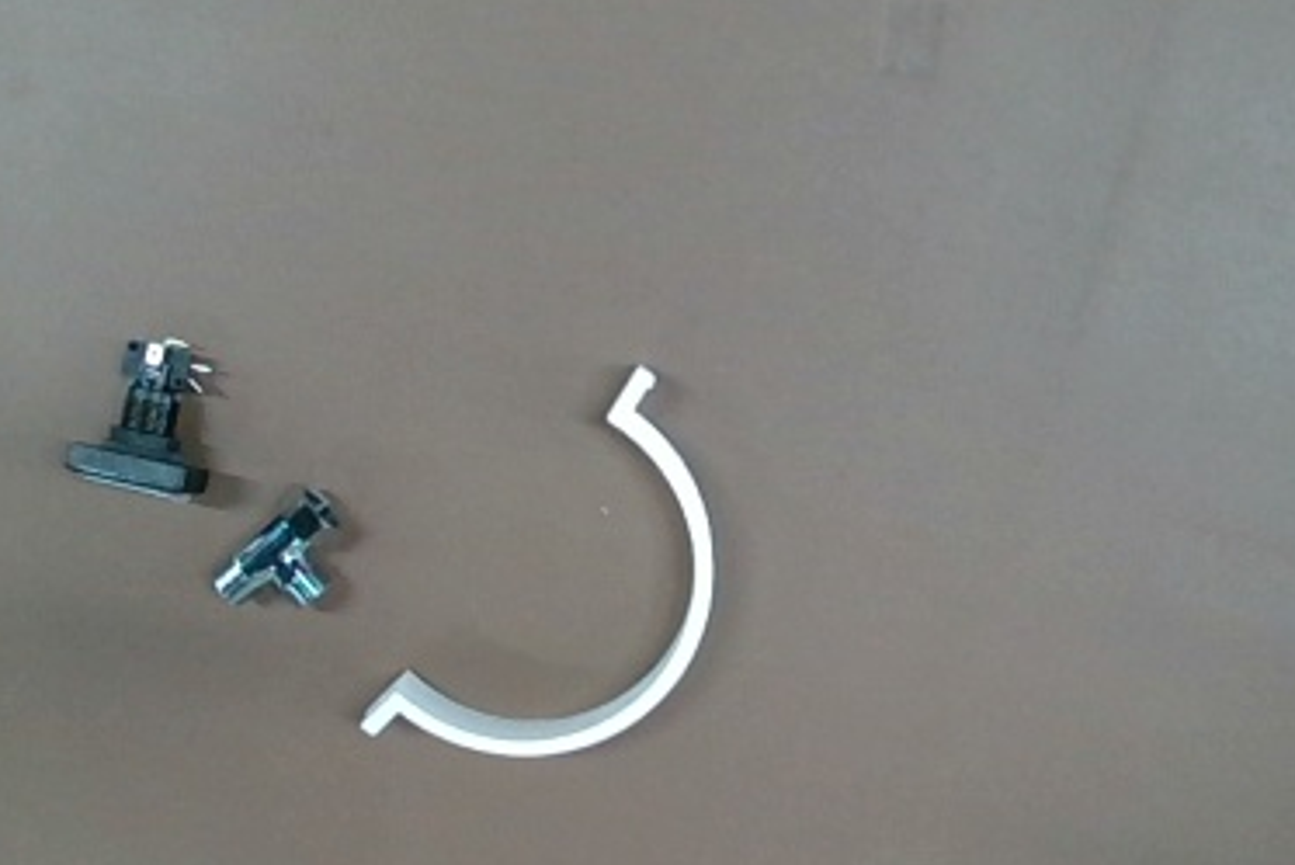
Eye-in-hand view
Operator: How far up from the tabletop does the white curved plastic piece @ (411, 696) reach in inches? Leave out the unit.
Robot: 0.6
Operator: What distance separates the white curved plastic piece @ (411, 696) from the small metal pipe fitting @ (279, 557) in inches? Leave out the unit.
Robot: 3.2
